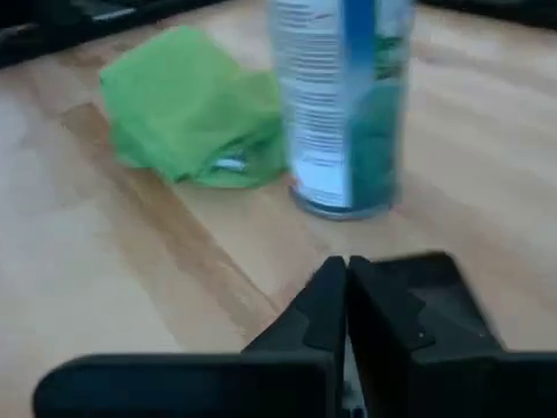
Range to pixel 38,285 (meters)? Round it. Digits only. 0.23
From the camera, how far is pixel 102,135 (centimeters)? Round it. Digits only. 35
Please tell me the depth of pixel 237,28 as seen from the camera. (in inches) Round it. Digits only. 21
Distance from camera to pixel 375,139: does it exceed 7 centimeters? Yes
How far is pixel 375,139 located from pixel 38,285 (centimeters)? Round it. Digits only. 20
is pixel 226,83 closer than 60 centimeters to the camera Yes
